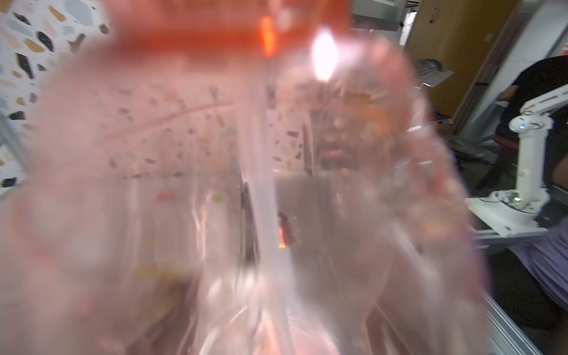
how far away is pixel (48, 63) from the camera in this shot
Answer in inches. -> I'd estimate 21.7 in.
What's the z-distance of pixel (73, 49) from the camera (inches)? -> Close to 21.5 in.
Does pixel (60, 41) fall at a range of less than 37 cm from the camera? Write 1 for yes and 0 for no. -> 0
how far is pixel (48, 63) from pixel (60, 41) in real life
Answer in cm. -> ~7.4 cm
